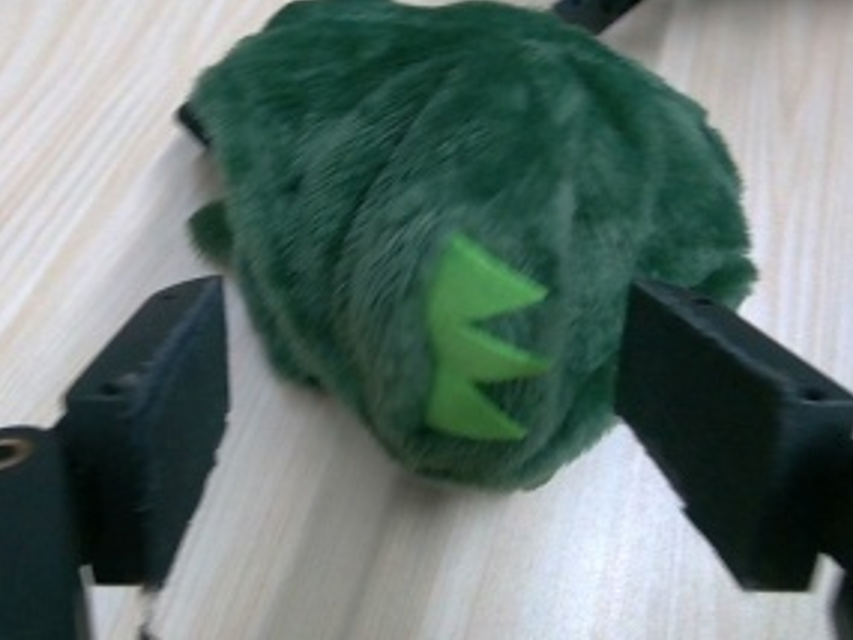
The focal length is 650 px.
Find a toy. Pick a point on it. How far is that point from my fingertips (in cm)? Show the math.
Where the fingertips would meet: at (423, 324), depth ≈ 11.4 cm
Toy: at (453, 204), depth ≈ 12.8 cm
Forward = object depth - fingertip depth = 12.8 - 11.4 = 1.4 cm
Right of the fingertips ≈ 0.7 cm
Down from the fingertips ≈ -2.3 cm
Total distance = √(forward² + right² + down²) = √(1.4² + 0.7² + (-2.3)²) = 2.8 cm
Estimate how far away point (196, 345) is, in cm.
8.5
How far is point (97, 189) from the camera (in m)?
0.220
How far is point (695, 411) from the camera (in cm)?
8.3
